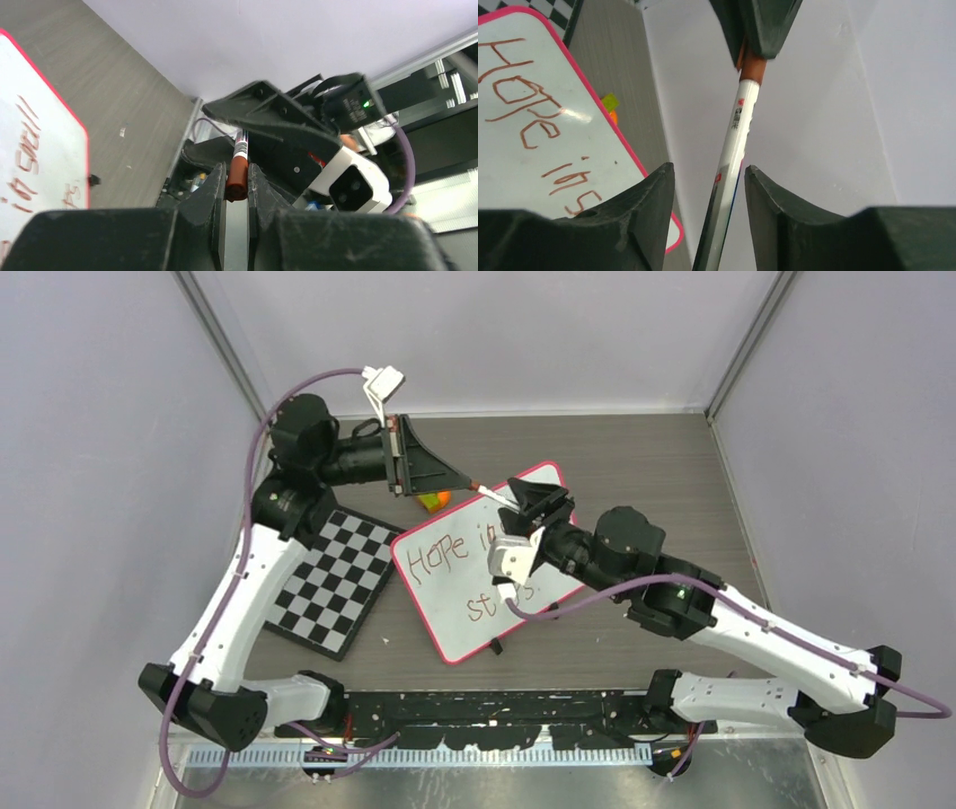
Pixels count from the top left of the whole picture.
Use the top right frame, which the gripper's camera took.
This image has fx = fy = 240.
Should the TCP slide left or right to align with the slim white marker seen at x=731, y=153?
right

